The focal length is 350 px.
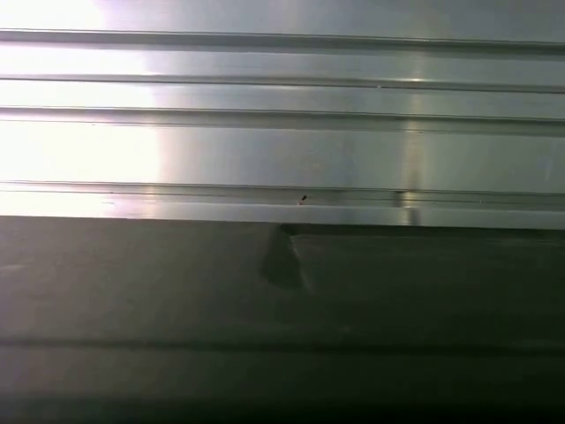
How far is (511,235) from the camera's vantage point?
188 millimetres

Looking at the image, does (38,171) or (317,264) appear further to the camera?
(38,171)

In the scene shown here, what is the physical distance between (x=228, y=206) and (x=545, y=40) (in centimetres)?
18.8

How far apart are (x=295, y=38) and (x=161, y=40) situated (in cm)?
6.8

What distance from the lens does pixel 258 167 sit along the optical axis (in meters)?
0.19

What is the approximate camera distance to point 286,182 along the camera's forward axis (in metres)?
0.19

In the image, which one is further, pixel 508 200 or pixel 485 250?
pixel 508 200

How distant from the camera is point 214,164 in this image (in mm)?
192

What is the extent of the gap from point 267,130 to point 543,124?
14.8 cm

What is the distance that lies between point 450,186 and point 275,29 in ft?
0.42

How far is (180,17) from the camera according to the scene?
0.17 m

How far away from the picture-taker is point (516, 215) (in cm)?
20.3

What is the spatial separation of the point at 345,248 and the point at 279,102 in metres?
0.08

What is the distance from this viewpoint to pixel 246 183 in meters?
0.20

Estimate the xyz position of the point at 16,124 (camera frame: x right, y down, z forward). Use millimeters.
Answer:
(-143, -49, 186)

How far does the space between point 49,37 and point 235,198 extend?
12.5 cm

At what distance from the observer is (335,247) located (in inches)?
6.92

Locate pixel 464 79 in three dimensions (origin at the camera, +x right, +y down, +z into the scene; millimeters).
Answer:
(95, -72, 180)

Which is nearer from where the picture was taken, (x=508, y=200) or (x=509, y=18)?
(x=509, y=18)

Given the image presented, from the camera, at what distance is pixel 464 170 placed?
19.3 cm

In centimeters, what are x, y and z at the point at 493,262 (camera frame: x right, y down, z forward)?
(10.6, 2.3, 17.2)
